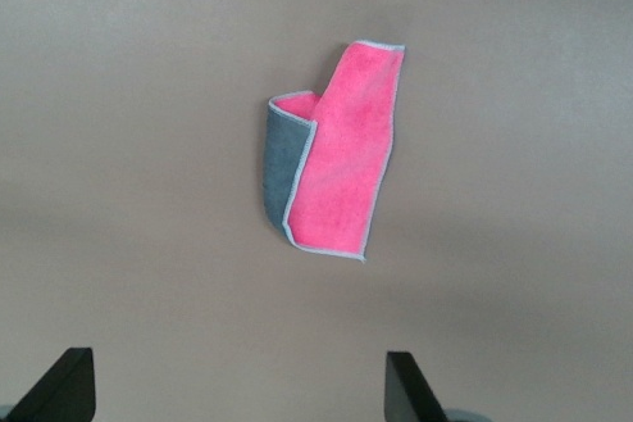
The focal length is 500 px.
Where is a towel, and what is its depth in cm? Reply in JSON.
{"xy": [329, 140], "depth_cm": 51.8}
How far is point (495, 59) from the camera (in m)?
0.520
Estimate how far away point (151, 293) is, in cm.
58.2
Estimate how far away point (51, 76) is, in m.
0.537
